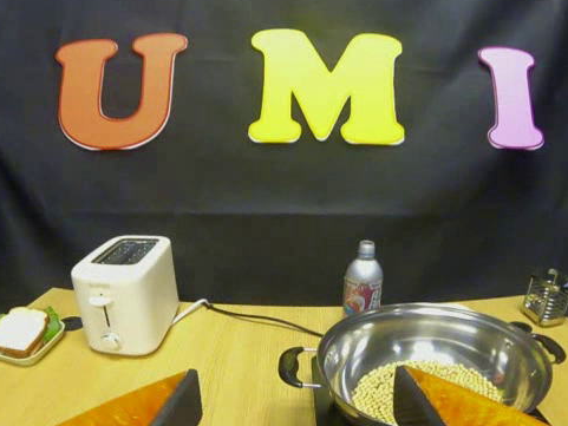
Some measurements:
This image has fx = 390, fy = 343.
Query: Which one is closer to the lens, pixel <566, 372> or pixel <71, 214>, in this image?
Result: pixel <566, 372>
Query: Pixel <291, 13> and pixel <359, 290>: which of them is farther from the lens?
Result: pixel <291, 13>
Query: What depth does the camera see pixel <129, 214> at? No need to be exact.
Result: 787 mm
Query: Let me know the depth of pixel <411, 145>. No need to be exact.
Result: 798 mm
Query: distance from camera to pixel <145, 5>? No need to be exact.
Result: 724 mm
